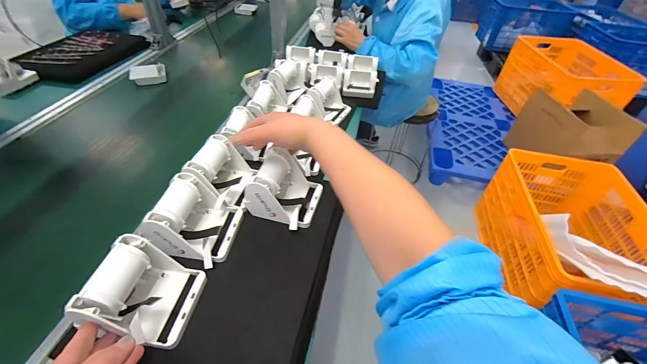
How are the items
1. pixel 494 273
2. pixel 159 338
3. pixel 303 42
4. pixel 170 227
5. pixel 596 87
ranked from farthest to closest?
pixel 596 87 > pixel 303 42 > pixel 170 227 > pixel 159 338 > pixel 494 273

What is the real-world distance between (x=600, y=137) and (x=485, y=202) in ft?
1.872

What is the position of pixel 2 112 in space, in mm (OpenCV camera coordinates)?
(-831, -180, 769)

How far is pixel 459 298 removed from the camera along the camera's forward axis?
212 millimetres

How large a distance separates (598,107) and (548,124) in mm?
323

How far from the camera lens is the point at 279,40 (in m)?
1.014

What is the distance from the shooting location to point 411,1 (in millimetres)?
1028

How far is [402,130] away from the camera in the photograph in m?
1.883

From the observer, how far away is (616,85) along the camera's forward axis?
170.3 centimetres

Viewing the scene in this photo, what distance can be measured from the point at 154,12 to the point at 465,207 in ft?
5.746

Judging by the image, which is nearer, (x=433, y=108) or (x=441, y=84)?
(x=433, y=108)

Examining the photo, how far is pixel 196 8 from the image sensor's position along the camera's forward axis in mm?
1417

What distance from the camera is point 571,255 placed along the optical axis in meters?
0.908

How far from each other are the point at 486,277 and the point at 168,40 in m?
1.259

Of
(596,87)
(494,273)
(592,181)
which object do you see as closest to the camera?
(494,273)

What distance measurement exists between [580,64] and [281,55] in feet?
7.745

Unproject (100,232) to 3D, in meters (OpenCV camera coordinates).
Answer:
(-0.611, 0.138, 0.813)

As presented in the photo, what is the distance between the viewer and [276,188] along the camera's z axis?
434 mm

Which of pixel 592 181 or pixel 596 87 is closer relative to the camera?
pixel 592 181

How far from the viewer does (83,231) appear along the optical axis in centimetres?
78.2

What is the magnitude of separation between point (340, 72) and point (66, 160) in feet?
2.523

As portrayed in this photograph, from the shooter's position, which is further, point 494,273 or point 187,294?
point 187,294

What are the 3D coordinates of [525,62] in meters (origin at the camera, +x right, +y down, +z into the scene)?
(1.406, -0.833, 2.071)
